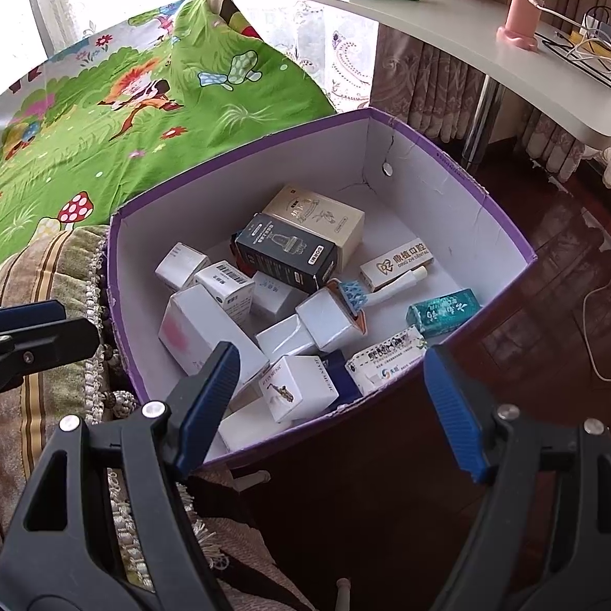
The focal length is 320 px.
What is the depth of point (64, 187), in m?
0.291
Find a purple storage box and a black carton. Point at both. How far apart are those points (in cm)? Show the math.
Purple storage box: at (363, 158), depth ≈ 38.5 cm
Black carton: at (289, 254), depth ≈ 26.5 cm
Difference in the image plane ≈ 14.4 cm
Depth difference = 38.5 - 26.5 = 12.0 cm
Straight-line distance = sqrt(difference in the image plane^2 + depth difference^2) = sqrt(14.4^2 + 12.0^2) = 18.7 cm
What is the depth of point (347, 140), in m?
0.348
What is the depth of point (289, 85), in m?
0.346
